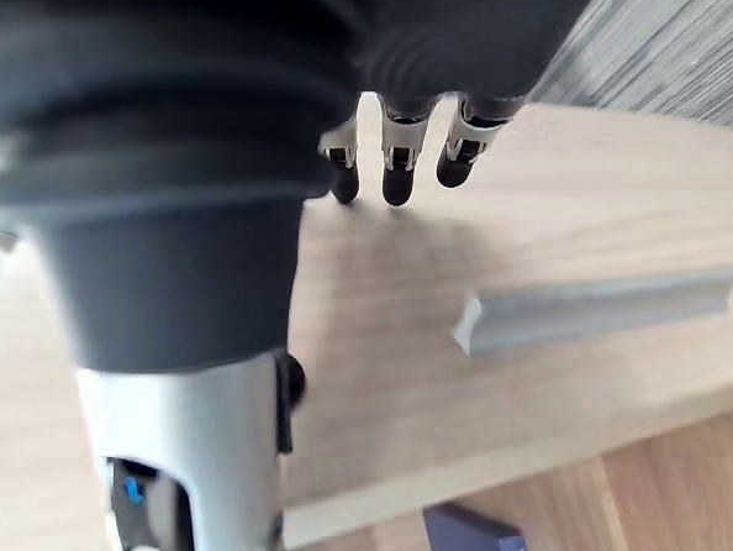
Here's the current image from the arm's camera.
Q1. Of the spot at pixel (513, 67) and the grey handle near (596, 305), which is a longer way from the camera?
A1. grey handle near (596, 305)

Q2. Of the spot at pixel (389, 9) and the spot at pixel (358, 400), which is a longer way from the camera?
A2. spot at pixel (358, 400)

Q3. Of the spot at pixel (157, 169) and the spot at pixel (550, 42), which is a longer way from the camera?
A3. spot at pixel (550, 42)

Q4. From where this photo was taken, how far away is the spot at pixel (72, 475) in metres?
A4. 0.086

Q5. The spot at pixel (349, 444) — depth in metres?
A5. 0.099

